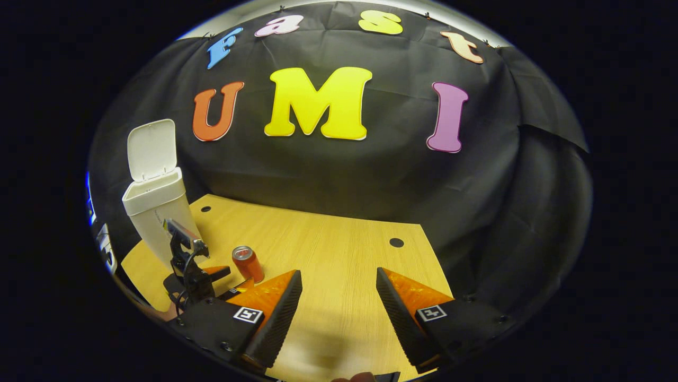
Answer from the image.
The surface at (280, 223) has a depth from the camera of sixty-two centimetres.
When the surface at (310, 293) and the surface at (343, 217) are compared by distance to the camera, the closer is the surface at (310, 293).
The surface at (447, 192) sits sixty centimetres from the camera.
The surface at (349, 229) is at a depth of sixty-four centimetres.
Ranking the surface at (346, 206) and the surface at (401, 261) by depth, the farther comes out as the surface at (346, 206).
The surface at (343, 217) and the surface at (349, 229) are nine centimetres apart.
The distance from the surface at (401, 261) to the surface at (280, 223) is forty-six centimetres.
